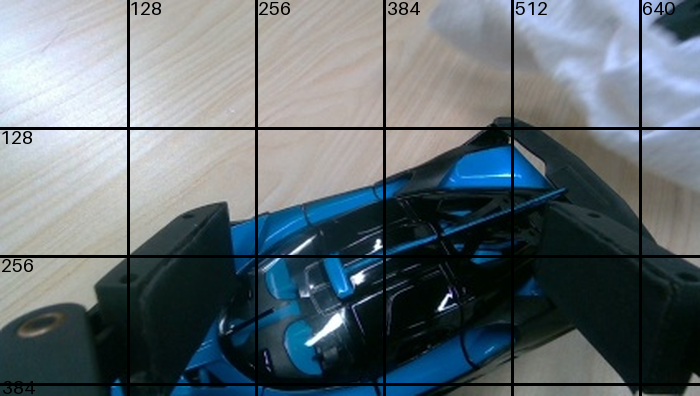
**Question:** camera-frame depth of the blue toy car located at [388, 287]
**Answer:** ~88 mm

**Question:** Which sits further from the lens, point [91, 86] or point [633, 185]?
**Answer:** point [91, 86]

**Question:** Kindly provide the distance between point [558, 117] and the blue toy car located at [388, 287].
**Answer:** ~148 mm

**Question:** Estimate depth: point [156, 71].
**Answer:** ~193 mm

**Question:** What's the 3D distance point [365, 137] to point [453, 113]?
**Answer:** ~49 mm

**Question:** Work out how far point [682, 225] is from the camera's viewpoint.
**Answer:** ~144 mm

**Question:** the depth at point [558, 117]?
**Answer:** ~181 mm

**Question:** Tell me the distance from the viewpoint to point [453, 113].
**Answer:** ~180 mm

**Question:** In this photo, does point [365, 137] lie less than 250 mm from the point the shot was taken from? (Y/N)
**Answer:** Y

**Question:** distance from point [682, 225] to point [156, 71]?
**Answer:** ~257 mm

